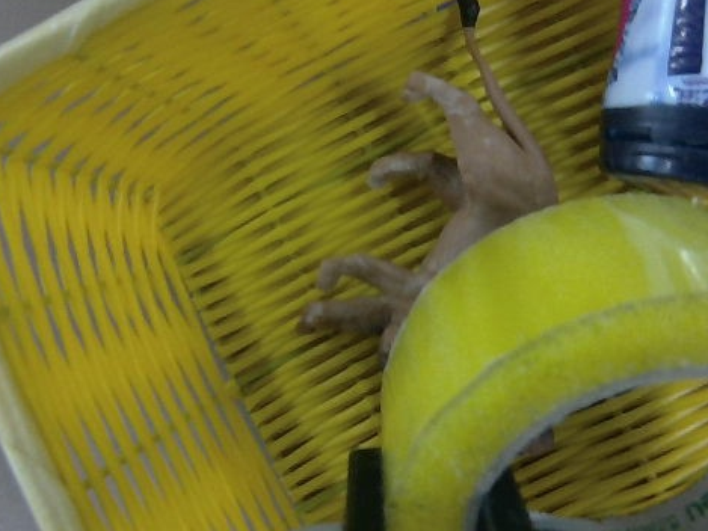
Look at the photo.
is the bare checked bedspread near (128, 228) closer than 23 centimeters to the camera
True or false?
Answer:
Not in view
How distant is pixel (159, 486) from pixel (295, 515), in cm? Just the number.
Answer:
5.1
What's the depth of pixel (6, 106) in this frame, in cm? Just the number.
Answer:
17.8
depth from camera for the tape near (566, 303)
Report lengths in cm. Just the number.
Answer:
11.9
